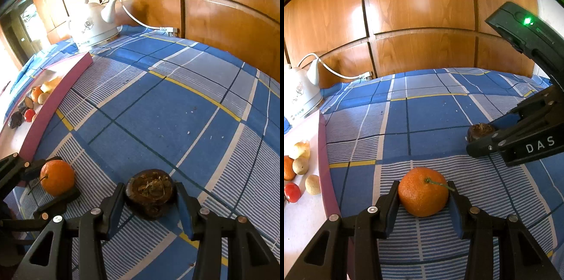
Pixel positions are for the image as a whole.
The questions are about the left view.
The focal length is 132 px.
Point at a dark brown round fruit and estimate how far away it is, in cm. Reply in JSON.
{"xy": [149, 194], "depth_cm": 10.0}
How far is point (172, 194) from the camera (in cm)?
10.5
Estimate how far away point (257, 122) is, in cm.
14.3
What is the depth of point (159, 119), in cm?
15.7
